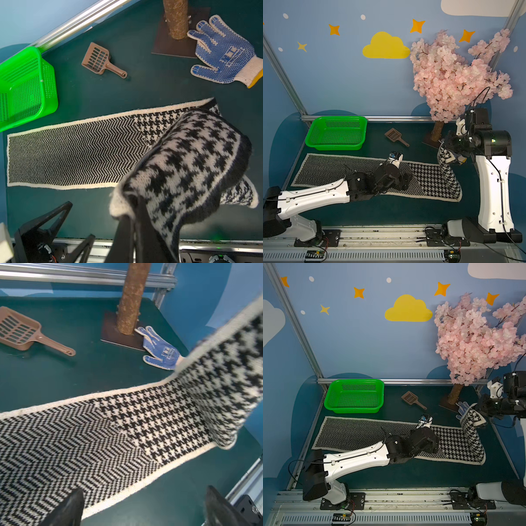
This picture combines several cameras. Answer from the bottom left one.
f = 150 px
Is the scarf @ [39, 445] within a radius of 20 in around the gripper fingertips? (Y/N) Y
